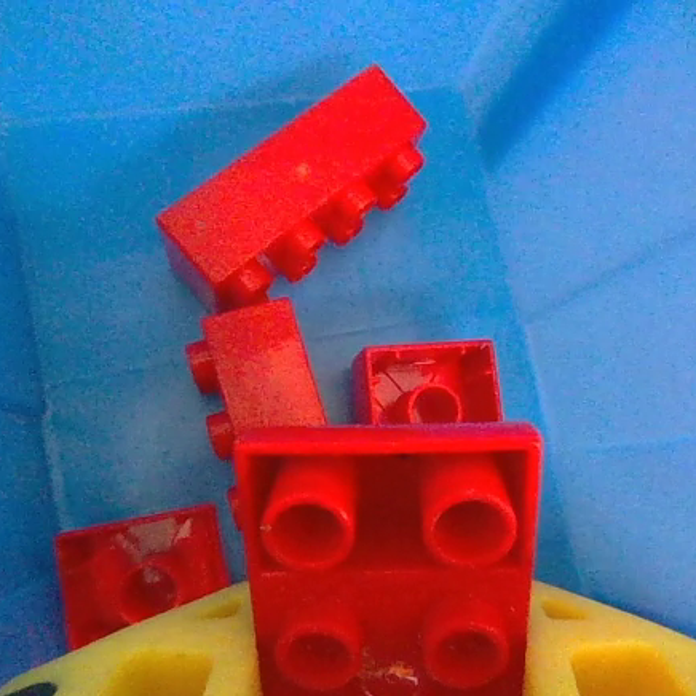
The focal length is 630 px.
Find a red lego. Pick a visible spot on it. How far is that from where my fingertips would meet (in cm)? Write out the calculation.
Where the fingertips would meet: pixel (388, 619), depth: about 9.3 cm
Red lego: pixel (128, 570), depth: about 12.6 cm
Ahead = object depth - fingertip depth = 12.6 - 9.3 = 3.3 cm
Right of the fingertips: about -5.2 cm
Down from the fingertips: about 0.3 cm
Distance = sqrt(ahead^2 + right^2 + down^2) = sqrt(3.3^2 + (-5.2)^2 + 0.3^2) = 6.2 cm
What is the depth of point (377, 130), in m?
0.142
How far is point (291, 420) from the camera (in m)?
0.131
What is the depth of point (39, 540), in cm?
12.8
